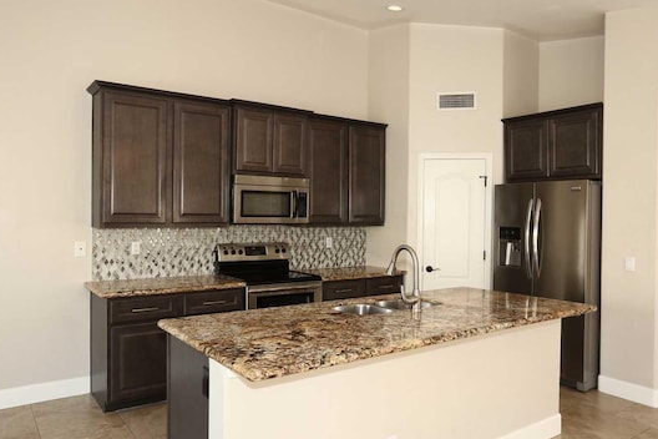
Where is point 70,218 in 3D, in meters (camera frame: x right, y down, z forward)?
(-2.04, 0.00, 4.13)

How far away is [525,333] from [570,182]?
186cm

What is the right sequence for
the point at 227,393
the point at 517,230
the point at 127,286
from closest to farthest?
the point at 227,393, the point at 127,286, the point at 517,230

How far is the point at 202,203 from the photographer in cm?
436

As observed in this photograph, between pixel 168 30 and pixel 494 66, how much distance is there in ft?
10.4

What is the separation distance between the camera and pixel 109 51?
14.0 feet

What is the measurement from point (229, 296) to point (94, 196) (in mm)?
1321

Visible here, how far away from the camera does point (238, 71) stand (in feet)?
16.3

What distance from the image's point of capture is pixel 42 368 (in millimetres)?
4032

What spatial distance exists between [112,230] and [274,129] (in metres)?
1.63

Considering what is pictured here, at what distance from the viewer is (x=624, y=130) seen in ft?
14.6

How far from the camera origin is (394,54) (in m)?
5.60

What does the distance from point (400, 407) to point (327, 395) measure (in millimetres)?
476

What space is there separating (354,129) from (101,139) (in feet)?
8.16

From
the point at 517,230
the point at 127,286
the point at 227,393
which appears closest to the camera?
the point at 227,393

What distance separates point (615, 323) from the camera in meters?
4.52

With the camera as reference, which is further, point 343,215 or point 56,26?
point 343,215

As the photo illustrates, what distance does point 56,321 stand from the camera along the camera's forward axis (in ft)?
13.4

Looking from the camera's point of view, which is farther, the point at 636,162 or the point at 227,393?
the point at 636,162

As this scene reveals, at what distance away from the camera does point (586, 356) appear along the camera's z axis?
454 cm

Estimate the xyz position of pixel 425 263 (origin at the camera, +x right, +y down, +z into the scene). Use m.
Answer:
(1.00, 0.46, 5.46)

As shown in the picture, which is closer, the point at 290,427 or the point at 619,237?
the point at 290,427

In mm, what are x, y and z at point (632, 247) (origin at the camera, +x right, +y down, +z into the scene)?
(2513, 233, 4409)
